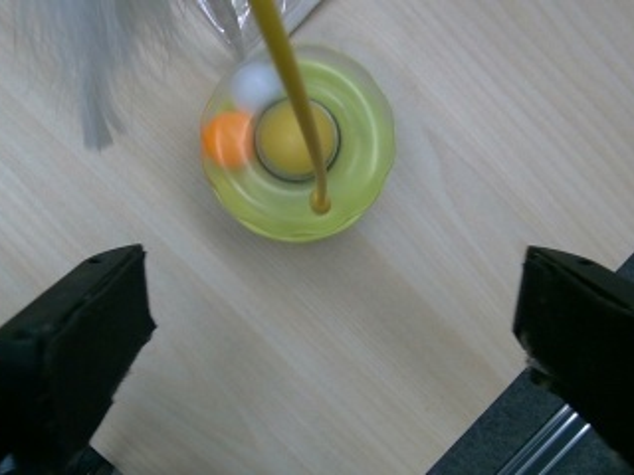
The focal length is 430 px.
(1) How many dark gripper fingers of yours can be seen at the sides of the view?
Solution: Two gripper fingers can be seen.
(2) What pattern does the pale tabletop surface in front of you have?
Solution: Light wood grain
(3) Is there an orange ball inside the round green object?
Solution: Yes, there is.
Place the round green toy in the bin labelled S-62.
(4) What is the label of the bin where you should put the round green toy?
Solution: S-62
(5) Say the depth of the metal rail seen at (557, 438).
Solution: about 38.6 inches
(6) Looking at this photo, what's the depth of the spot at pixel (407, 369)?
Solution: about 10.1 inches
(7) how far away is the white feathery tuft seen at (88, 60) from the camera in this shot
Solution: about 8.7 inches
